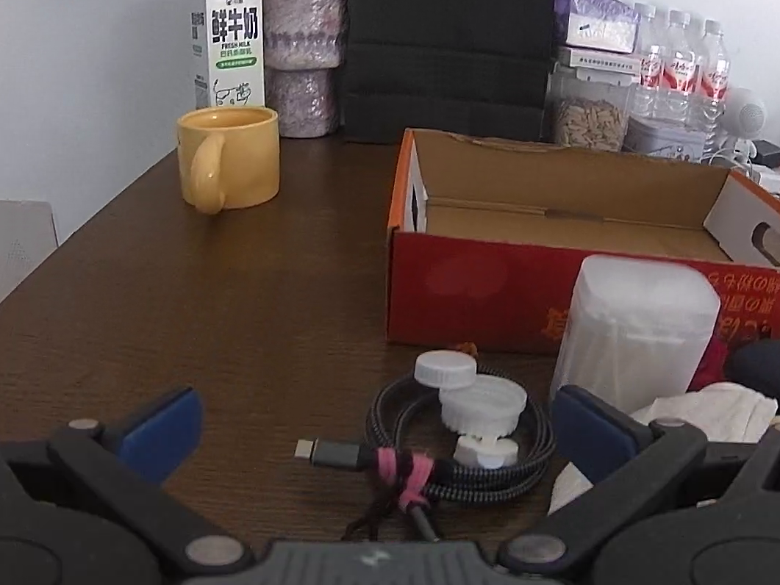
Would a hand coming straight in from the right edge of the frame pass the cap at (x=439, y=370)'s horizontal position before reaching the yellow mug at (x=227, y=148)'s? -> yes
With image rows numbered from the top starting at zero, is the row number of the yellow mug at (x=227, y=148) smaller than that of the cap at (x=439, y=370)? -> yes
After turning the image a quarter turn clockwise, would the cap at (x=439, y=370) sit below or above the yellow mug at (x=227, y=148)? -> below
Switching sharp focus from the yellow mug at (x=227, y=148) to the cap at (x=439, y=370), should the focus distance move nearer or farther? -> nearer
